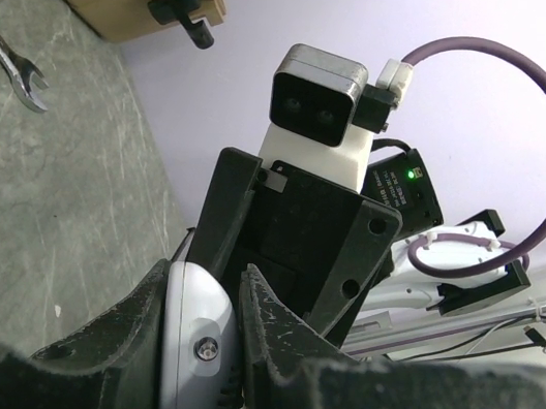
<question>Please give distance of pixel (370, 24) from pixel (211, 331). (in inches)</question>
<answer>27.3 in</answer>
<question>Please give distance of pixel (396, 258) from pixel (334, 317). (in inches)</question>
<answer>9.3 in</answer>
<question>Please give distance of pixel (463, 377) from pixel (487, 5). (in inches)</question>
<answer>31.7 in</answer>
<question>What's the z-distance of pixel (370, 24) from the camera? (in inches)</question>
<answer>27.9 in</answer>
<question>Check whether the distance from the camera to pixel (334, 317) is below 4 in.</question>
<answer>No</answer>
